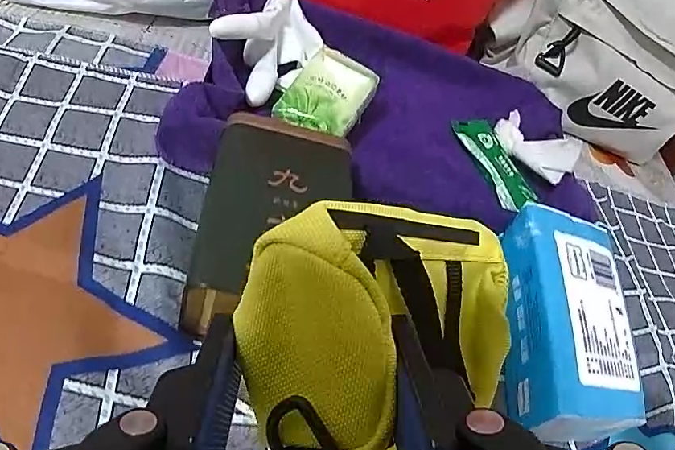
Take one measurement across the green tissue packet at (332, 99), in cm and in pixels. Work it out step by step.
Real size ≈ 5.8 cm
Endpoints: (295, 77), (361, 116)
Size in pixels = √((361 − 295)² + (116 − 77)²) = 77 px
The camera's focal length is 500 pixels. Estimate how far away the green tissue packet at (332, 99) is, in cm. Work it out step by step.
Depth = focal length × real size / size in pixels = 500 × 5.8 / 77 = 37.7 cm
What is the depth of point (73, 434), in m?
0.203
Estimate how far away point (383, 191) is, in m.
0.332
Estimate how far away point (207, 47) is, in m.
0.418
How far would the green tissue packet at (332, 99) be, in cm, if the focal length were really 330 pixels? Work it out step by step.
Depth = focal length × real size / size in pixels = 330 × 5.8 / 77 = 24.9 cm
